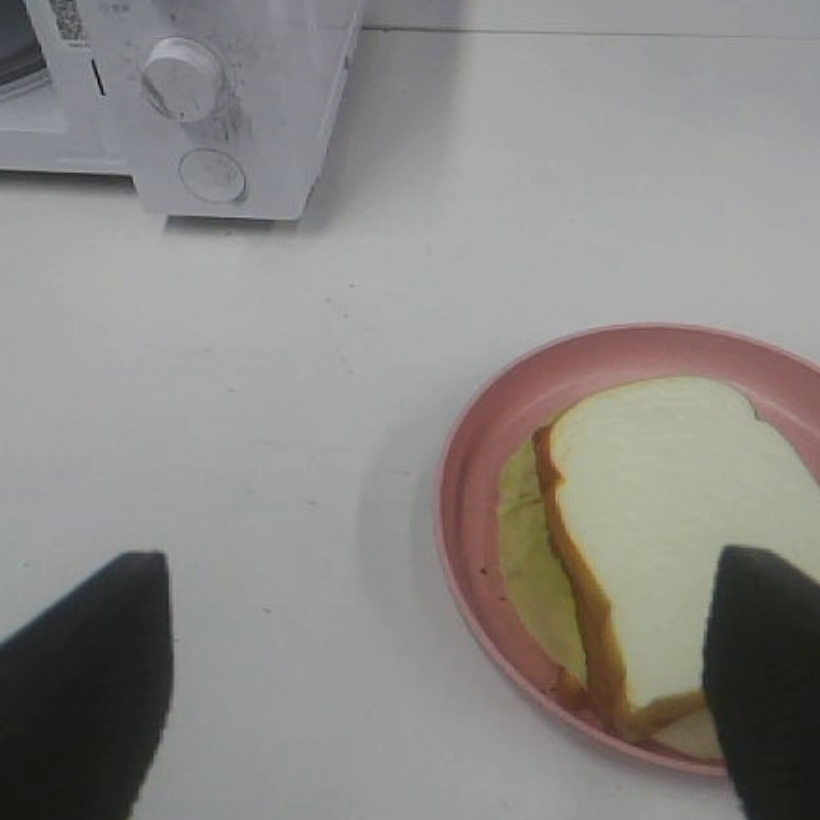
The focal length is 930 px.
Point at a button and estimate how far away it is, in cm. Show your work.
Location: (216, 179)
Edges: (181, 175), (244, 175)
Apparent size = 244 − 181 = 63 px
Actual size ≈ 3.6 cm
Distance = focal length × actual size / apparent size = 930 × 3.6 / 63 = 53.1 cm
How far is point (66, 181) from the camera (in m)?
0.59
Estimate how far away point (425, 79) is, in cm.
65.9
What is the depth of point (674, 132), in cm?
61.2
